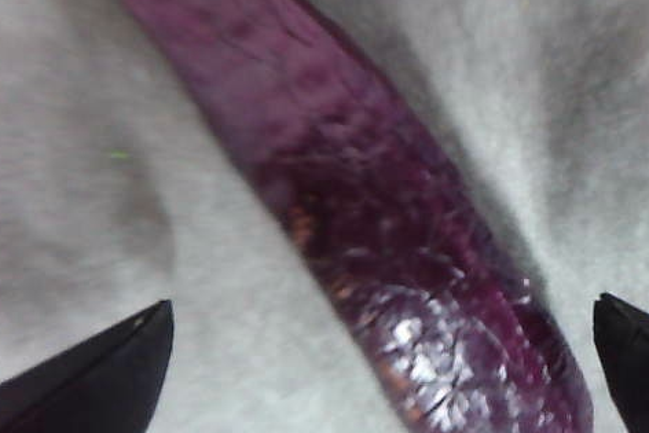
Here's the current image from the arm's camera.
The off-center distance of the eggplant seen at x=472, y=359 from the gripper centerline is 1.7 centimetres right.
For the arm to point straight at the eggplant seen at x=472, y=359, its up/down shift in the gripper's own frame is 0.3 centimetres down.
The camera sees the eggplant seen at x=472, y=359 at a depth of 12.3 centimetres.
